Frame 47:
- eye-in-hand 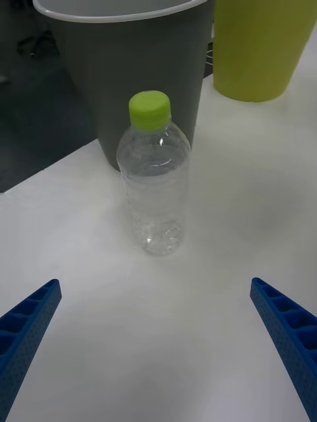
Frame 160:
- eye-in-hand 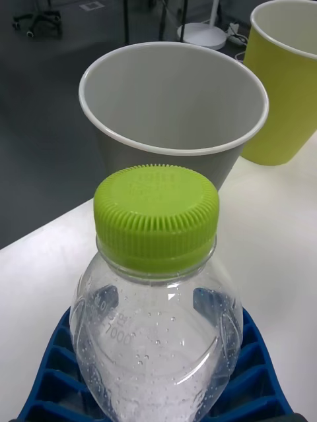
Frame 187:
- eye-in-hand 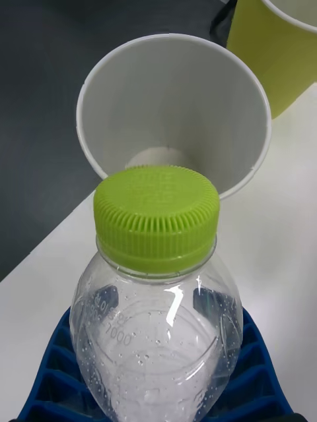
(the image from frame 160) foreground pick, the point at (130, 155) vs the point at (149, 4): point at (130, 155)
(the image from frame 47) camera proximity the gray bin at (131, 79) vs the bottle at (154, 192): bottle
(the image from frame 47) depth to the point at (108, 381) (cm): 26
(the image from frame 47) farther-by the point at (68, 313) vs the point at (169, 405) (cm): 6
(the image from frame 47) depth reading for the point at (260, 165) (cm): 42
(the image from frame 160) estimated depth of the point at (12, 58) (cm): 203
